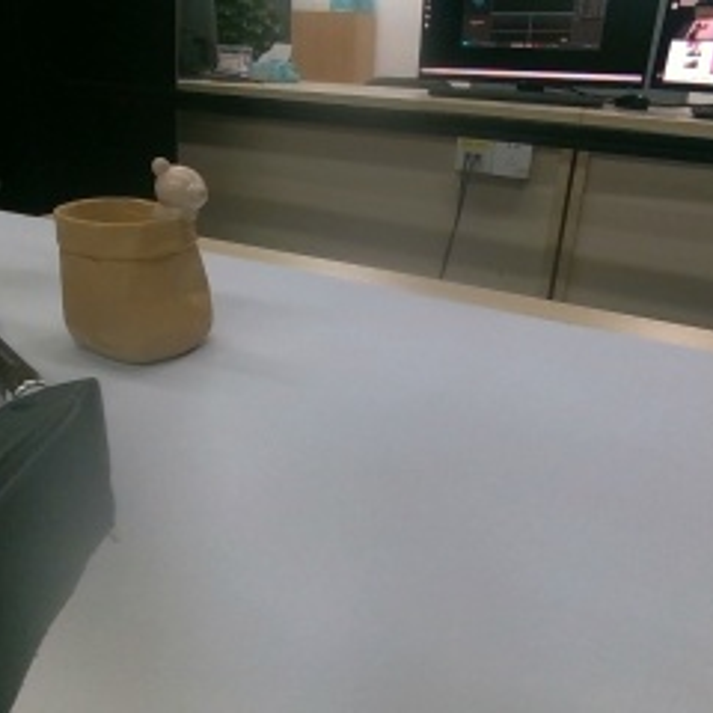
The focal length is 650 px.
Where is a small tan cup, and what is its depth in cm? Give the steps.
Pixel: (132, 262)
Endpoints: (64, 285), (203, 272)
Span in the image = √((203 - 64)² + (285 - 272)²) = 140 px
True span ≈ 7.4 cm
Depth = focal length · true span / span in the image = 650 · 7.4 / 140 = 34.4 cm
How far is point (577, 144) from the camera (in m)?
1.376
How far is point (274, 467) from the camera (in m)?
0.277
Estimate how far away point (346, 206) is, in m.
1.638
